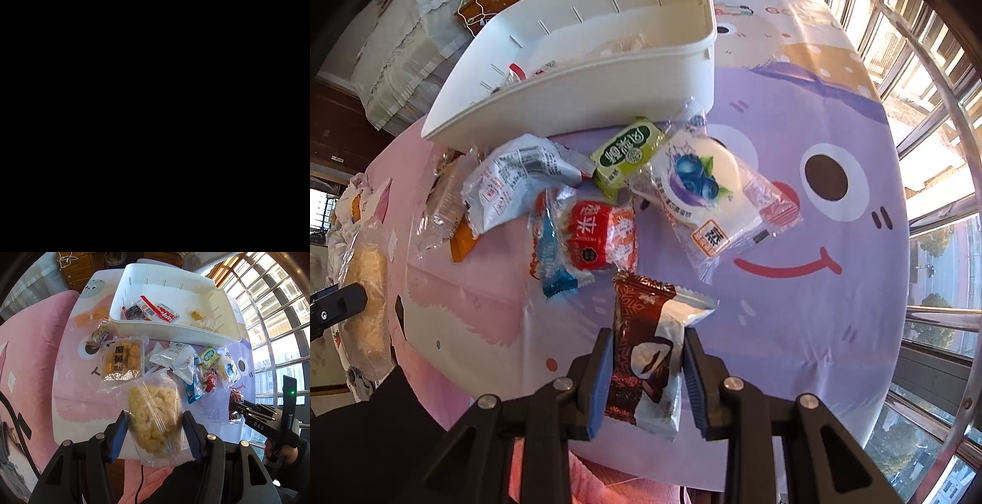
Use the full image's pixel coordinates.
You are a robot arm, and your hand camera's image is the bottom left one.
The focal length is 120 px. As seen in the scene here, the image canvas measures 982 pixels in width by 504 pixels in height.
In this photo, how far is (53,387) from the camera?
241 millimetres

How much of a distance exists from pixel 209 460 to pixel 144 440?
0.062 meters

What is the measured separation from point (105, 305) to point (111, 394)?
264 millimetres

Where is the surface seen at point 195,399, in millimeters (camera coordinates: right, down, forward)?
(95, 38, 266)

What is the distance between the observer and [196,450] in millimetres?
69

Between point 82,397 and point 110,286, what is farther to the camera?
point 110,286

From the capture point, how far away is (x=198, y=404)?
0.958ft

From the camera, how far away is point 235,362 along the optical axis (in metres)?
0.327

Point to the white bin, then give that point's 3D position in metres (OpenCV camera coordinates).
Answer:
(174,333), at (0.045, -0.110, 0.247)

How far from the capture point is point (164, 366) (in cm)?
25.0

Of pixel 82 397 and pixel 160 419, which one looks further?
pixel 82 397

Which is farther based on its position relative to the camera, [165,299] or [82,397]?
[165,299]

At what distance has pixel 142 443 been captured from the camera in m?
0.099

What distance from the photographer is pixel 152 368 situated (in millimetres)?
268

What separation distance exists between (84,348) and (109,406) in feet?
0.536

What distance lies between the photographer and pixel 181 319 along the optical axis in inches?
12.17

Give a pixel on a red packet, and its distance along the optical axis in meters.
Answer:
(165, 313), 0.287 meters

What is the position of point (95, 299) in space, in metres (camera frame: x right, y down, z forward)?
(-0.193, -0.275, 0.281)

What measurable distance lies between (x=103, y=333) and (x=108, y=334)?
0.023 m
